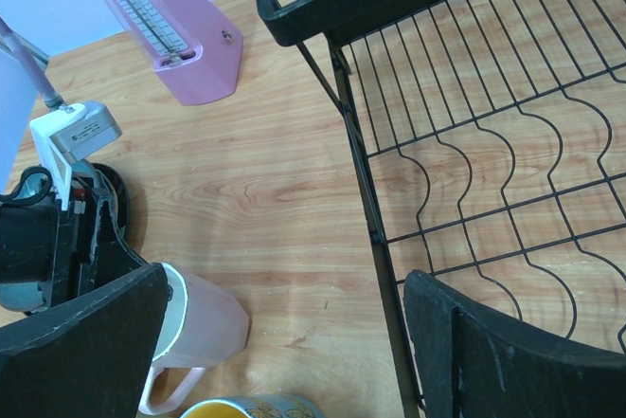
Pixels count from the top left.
Relative to my fingers, the metronome at <187, 43> is on my left.
Moving straight along its axis, the tool tip reaches the level of the metronome at <187, 43> after 40 centimeters.
